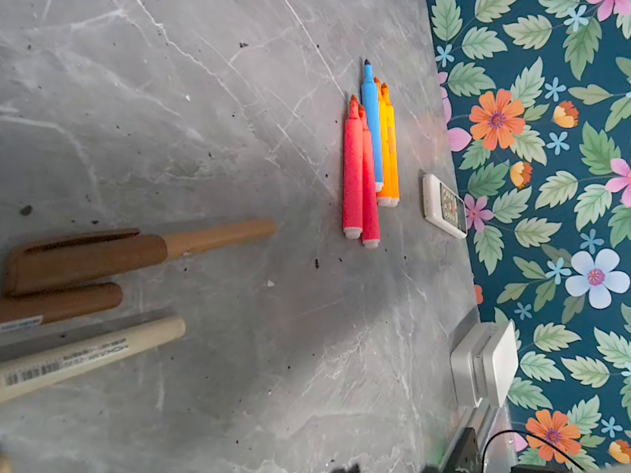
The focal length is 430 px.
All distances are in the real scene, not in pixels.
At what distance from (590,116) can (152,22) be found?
59.7 centimetres

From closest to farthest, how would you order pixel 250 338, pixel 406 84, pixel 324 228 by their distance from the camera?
1. pixel 250 338
2. pixel 324 228
3. pixel 406 84

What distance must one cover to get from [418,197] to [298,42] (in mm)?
230

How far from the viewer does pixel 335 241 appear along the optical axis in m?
0.344

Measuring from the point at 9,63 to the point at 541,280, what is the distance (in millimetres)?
681

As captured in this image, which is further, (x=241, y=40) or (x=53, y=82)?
(x=241, y=40)

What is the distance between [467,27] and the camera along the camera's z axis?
66.4 centimetres

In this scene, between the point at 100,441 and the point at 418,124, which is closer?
the point at 100,441

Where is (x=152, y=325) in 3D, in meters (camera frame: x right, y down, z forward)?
(-0.068, 0.037, 0.203)

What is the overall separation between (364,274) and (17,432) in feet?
0.837

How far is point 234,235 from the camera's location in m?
0.247

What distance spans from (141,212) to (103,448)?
0.094 metres

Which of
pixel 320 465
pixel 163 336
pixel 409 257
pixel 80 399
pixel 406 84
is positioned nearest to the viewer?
pixel 80 399

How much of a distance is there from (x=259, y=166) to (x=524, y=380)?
620 millimetres

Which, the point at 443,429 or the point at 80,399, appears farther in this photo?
the point at 443,429

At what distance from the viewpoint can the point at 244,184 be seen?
0.272 m

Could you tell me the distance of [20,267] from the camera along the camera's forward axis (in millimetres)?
166

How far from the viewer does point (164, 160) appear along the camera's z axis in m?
0.231

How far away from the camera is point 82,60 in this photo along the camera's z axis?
0.676 ft

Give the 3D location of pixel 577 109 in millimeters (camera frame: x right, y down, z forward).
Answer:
(391, -179, 589)

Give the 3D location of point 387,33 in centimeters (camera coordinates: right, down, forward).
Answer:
(8.6, -21.8, 49.3)

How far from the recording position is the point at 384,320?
0.389 m

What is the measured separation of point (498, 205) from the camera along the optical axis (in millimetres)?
675
